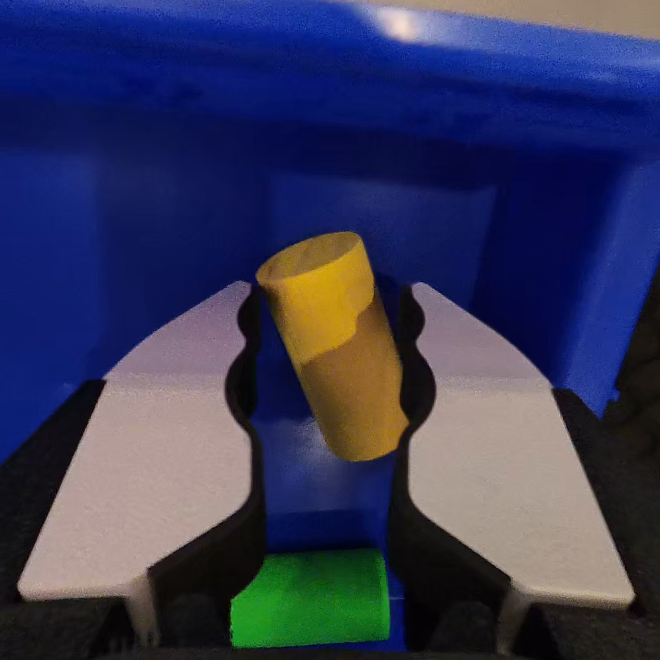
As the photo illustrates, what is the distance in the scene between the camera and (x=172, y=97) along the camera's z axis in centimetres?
10.1

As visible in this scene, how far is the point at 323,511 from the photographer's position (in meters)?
0.203

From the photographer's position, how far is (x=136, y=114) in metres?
0.143

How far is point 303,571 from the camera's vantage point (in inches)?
7.57

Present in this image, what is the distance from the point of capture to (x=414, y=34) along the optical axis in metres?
0.049

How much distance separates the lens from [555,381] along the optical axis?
0.434 feet

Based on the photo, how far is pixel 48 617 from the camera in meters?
0.060

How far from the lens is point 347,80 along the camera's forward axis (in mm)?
63
